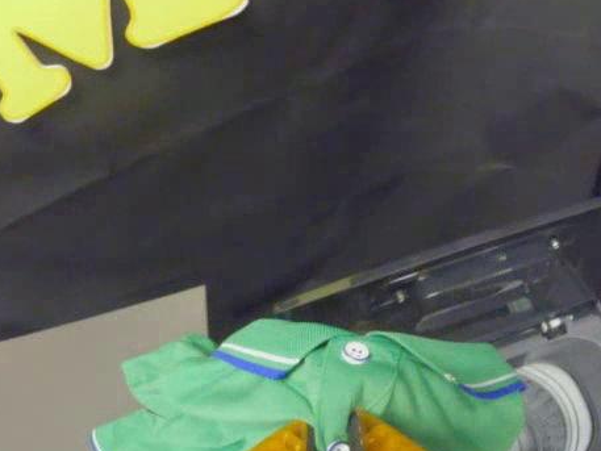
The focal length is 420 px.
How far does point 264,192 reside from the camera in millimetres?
757

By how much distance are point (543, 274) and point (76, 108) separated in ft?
1.996

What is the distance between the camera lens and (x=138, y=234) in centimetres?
73.6

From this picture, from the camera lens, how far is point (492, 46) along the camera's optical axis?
0.607 metres

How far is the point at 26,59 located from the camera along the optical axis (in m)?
0.407

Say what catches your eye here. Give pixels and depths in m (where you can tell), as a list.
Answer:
- round drum (545, 424): 0.432 m
- green polo shirt (224, 404)

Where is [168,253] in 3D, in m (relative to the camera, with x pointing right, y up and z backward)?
(-0.258, -0.058, -0.800)

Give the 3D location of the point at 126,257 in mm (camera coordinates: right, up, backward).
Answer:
(-337, -65, -771)

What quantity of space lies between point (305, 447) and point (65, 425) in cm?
28.8

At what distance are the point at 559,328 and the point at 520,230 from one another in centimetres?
23.0

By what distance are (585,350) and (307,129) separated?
556 millimetres

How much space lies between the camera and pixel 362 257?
0.988 meters

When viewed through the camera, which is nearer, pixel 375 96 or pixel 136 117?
pixel 136 117

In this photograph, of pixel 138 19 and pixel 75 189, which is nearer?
pixel 138 19

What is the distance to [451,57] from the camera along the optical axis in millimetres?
630

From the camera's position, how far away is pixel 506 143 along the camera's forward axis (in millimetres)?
788

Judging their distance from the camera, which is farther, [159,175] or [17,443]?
[159,175]

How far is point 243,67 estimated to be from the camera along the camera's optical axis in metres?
0.544
